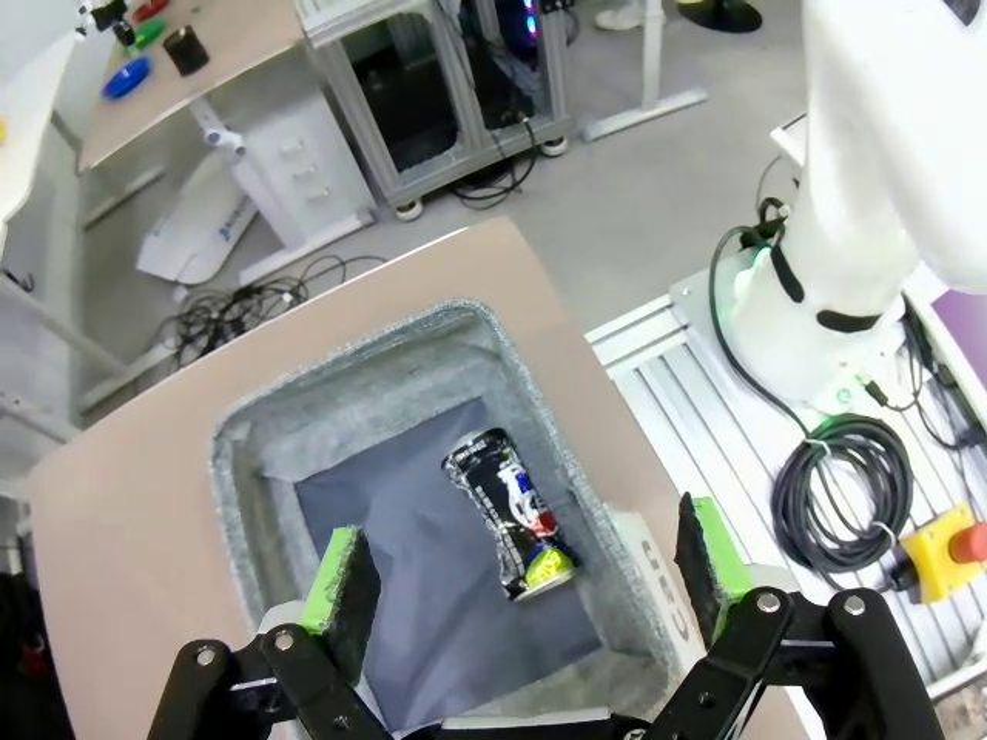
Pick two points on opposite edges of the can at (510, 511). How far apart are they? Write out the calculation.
Physical size ≈ 3.9 cm
Opposite edges: (485, 524), (540, 496)
Apparent size = √((540 − 485)² + (524 − 496)²) = 62 px
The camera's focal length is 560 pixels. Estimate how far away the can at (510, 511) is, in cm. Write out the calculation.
Distance from the camera = focal length × physical size ÷ apparent size = 560 × 3.9 ÷ 62 = 35.2 cm
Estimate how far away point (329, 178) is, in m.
1.520
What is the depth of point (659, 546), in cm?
36.2
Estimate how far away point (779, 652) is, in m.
0.086
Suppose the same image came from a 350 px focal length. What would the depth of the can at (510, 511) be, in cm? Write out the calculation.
Distance from the camera = focal length × physical size ÷ apparent size = 350 × 3.9 ÷ 62 = 22.0 cm
